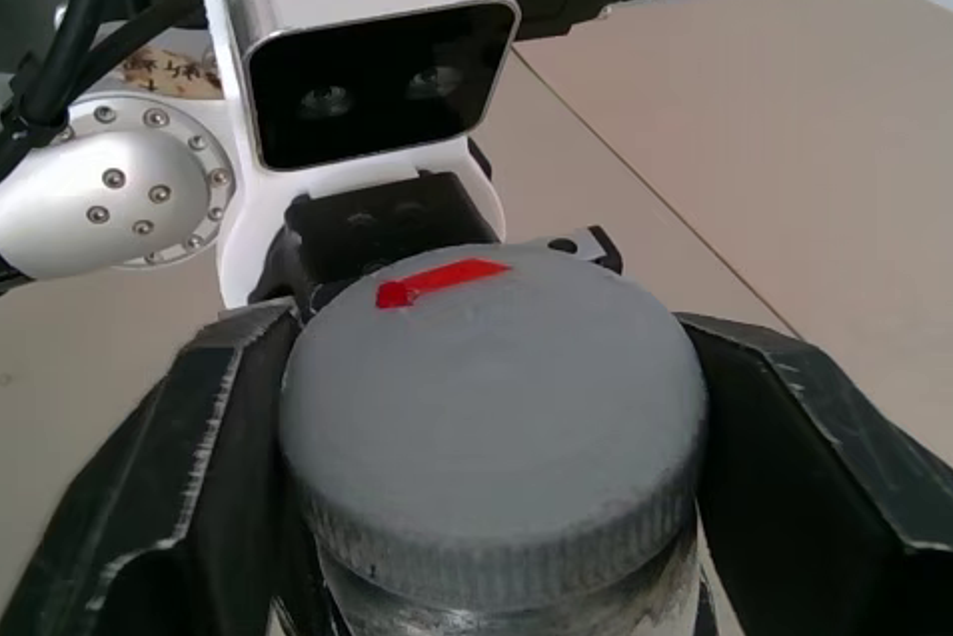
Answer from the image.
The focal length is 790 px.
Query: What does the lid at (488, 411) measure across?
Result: 4.3 centimeters
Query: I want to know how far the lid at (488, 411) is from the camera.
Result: 8.1 centimeters
